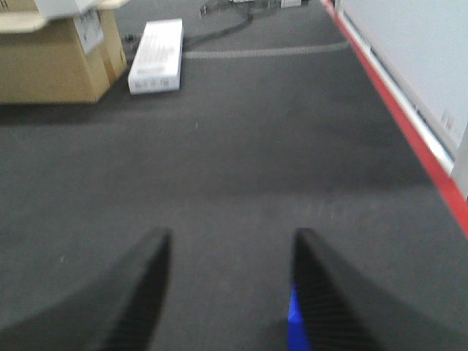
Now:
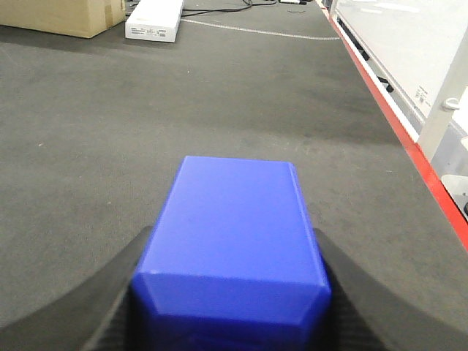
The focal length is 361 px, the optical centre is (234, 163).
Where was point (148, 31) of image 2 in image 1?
[152, 82]
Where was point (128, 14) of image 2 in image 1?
[130, 62]
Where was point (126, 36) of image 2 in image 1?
[131, 92]
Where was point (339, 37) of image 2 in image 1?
[348, 41]
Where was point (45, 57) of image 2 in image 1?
[56, 137]
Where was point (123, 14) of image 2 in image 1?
[125, 63]
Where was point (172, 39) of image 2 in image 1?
[177, 86]
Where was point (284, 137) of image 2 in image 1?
[304, 198]
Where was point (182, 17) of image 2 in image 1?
[183, 51]
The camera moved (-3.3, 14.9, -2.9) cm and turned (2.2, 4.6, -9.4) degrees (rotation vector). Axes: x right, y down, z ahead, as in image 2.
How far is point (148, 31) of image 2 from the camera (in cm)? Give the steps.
In image 1: (152, 82)
Lens distortion: small
With the camera's turn undone = (152, 82) rotated by (-2.2, -4.6, 9.4) degrees = (135, 80)
Parallax in y = 80 - 31 = 49 px
Pixels from centre = 80 - 163 = -83 px
Depth = (focal length * move down - pixels from centre * move ahead) / parallax = (361 * 14.9 - (-83) * (-2.9)) / 49 = (5378.9 - 240.7) / 49 = 5138.2 / 49 = 104.9 cm
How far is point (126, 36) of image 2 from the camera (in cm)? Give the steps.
In image 1: (131, 92)
Lens distortion: small
With the camera's turn undone = (131, 92) rotated by (-2.2, -4.6, 9.4) degrees = (112, 86)
Parallax in y = 86 - 36 = 50 px
Pixels from centre = 86 - 163 = -77 px
Depth = (focal length * move down - pixels from centre * move ahead) / parallax = (361 * 14.9 - (-77) * (-2.9)) / 50 = (5378.9 - 223.3) / 50 = 5155.6 / 50 = 103.1 cm
